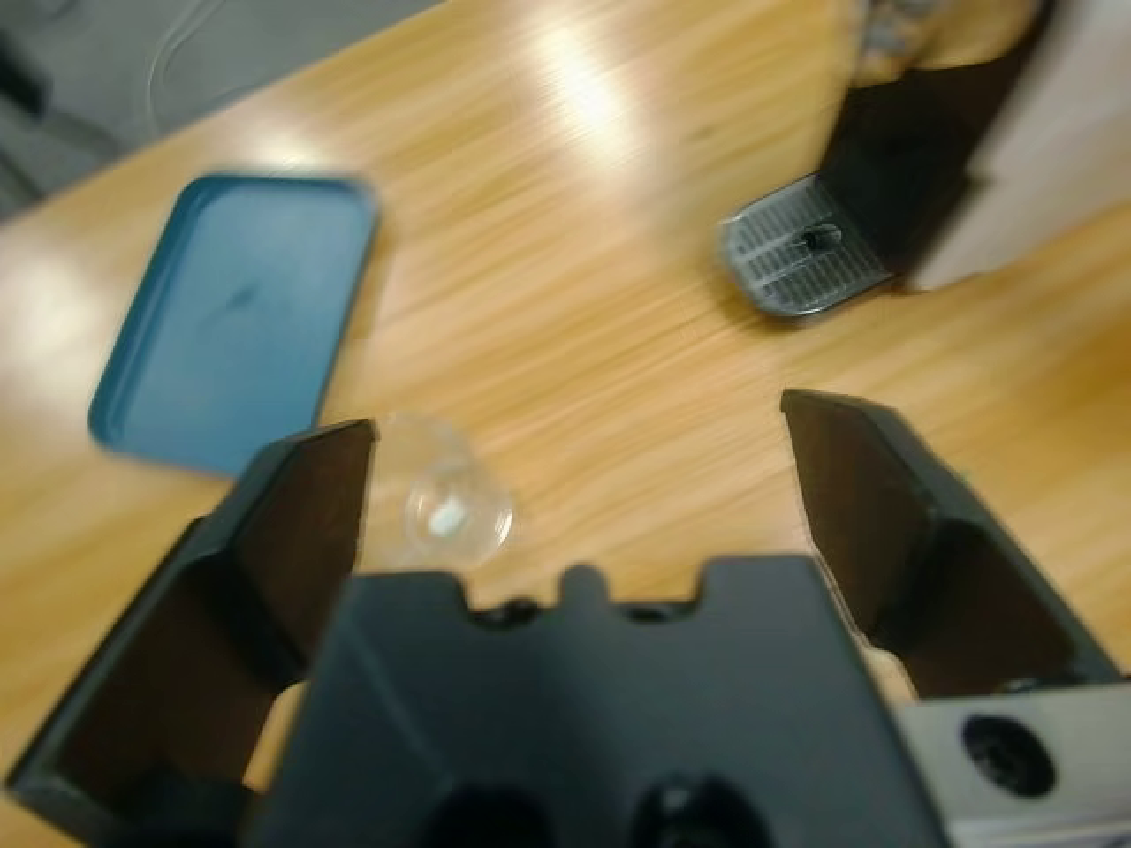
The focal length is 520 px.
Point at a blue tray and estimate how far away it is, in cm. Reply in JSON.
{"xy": [225, 348], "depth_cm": 37.1}
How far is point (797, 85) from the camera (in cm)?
37.3
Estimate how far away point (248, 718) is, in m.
0.08
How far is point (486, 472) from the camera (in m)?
0.33
